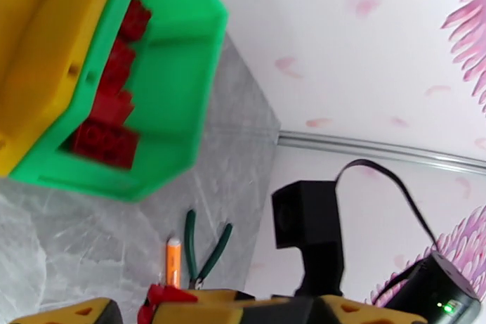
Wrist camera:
Would the right arm have the shorter reach to the yellow bin at (24,10), if arms stood at the photo's left and right edges? No.
Suppose the left side of the image were blacked out. Would the part of the yellow bin at (24,10) be hidden? Yes.
